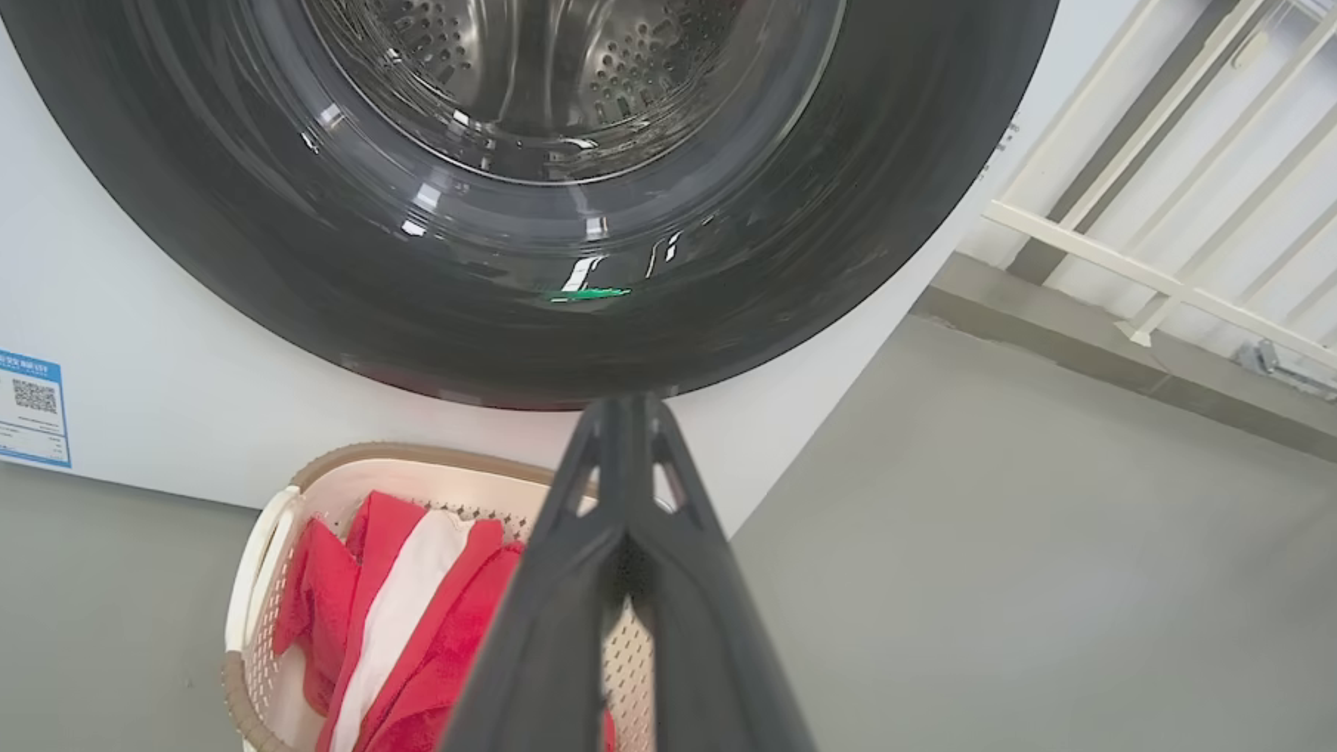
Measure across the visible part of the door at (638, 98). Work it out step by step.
True span ≈ 47.3 cm
Edge pixels: (43, 98), (1021, 98)
Span in pixels = 1021 - 43 = 978 px
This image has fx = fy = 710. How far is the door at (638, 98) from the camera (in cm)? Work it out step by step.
Depth = focal length × true span / span in pixels = 710 × 47.3 / 978 = 34.3 cm
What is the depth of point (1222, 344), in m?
1.666
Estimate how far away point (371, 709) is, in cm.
39.8
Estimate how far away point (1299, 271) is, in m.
1.512
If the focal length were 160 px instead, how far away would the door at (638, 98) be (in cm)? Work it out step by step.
Depth = focal length × true span / span in pixels = 160 × 47.3 / 978 = 7.7 cm
